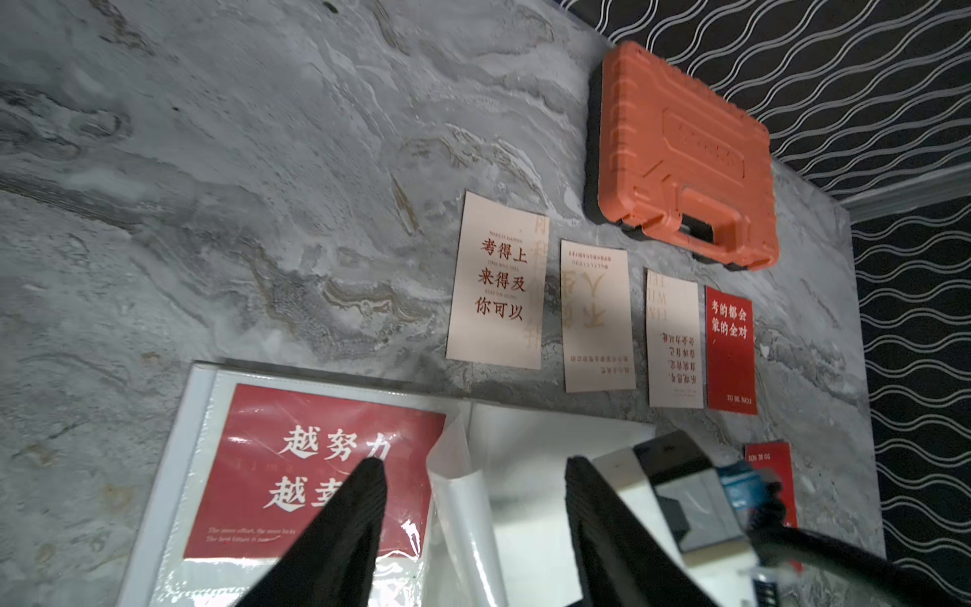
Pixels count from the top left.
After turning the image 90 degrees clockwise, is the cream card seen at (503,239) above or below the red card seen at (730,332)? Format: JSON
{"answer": "above"}
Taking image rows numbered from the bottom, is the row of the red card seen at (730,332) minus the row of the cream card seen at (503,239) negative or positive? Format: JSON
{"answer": "negative"}
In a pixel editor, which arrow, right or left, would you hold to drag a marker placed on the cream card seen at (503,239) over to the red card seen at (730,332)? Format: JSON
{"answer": "right"}
